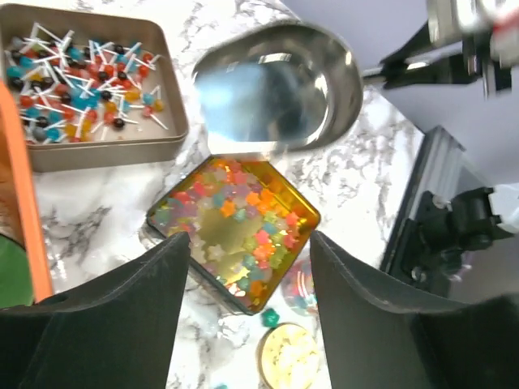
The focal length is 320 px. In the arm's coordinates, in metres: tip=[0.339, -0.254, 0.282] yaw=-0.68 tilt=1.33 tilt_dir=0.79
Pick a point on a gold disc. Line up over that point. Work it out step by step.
Gold disc: at (287, 350)
Where the gripper would land: (164, 301)
Offset right in the picture ≈ 0.157 m
Offset up in the picture ≈ -0.051 m
Picture right, in the arm's axes = (cos(yaw), sin(yaw)) = (cos(-0.68), sin(-0.68)) = (0.778, -0.629)
Picture up, in the arm's axes = (-sin(yaw), cos(yaw)) = (0.629, 0.778)
Move = offset right * picture right + offset up * picture up = 0.157 * (0.778, -0.629) + (-0.051) * (0.629, 0.778) = (0.090, -0.138) m
New position = tip + move = (0.339, -0.254) + (0.090, -0.138) = (0.429, -0.392) m
Length of the move = sqrt(0.090^2 + (-0.138)^2) = 0.165 m
Lined up to begin with (within 0.02 m)? 0.165 >= 0.02, so no
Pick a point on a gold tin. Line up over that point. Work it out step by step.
Gold tin: at (216, 230)
Where the gripper would land: (164, 301)
Offset right in the picture ≈ 0.054 m
Offset up in the picture ≈ 0.092 m
Picture right, in the arm's axes = (cos(yaw), sin(yaw)) = (cos(-0.68), sin(-0.68)) = (0.778, -0.629)
Picture up, in the arm's axes = (-sin(yaw), cos(yaw)) = (0.629, 0.778)
Move = offset right * picture right + offset up * picture up = 0.054 * (0.778, -0.629) + 0.092 * (0.629, 0.778) = (0.100, 0.038) m
New position = tip + move = (0.339, -0.254) + (0.100, 0.038) = (0.439, -0.216) m
Length of the move = sqrt(0.100^2 + 0.038^2) = 0.107 m
Lined up to begin with (within 0.02 m)? 0.107 >= 0.02, so no
